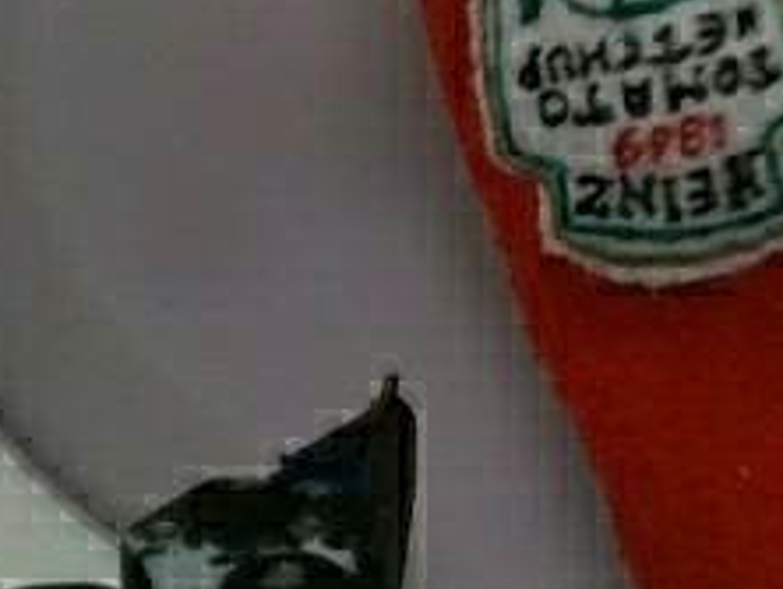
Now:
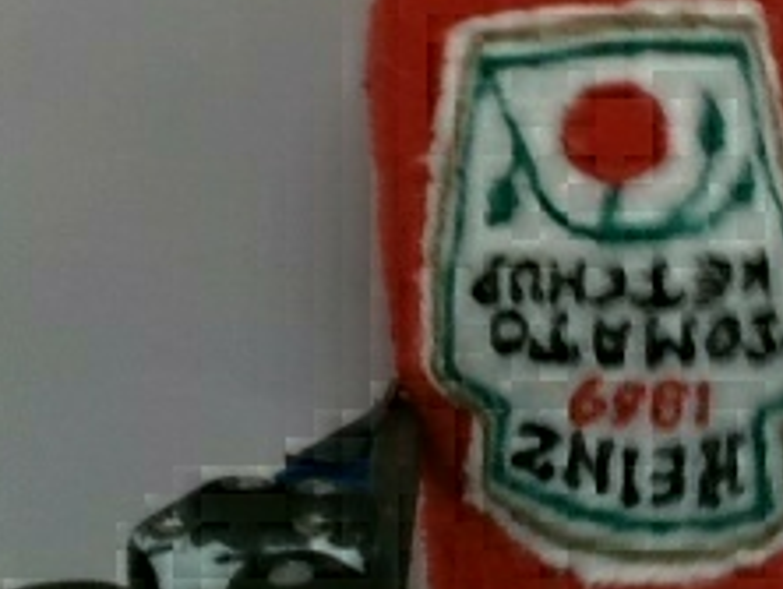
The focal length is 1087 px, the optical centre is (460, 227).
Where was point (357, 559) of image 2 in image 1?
on the gripper
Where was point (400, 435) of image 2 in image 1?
on the gripper
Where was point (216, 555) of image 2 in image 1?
on the gripper
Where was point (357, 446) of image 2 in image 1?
on the gripper
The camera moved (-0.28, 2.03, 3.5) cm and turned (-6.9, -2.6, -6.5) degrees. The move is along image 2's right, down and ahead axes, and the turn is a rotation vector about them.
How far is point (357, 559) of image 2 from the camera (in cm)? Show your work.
Match in image 1: it moves with the camera, so can't triangulate
Depth ≈ 10.9 cm
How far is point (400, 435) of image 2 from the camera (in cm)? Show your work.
Match in image 1: it moves with the camera, so can't triangulate
Depth ≈ 14.4 cm
